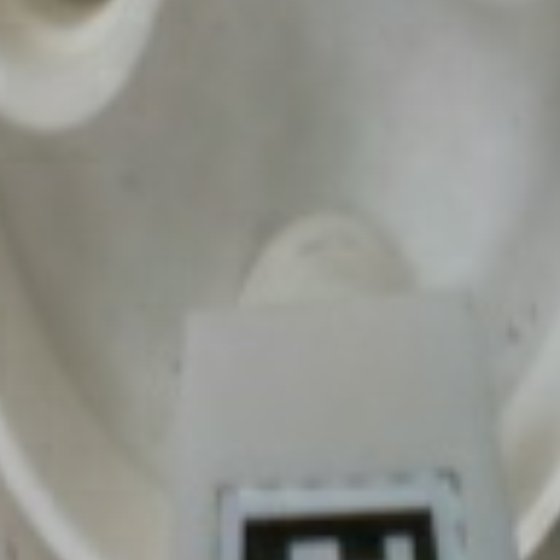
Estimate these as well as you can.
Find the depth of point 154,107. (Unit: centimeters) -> 14.4
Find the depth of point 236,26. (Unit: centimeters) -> 14.1
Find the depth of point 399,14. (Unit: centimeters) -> 13.8
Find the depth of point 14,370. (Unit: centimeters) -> 13.6
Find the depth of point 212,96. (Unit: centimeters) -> 14.3
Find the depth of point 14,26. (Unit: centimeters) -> 13.1
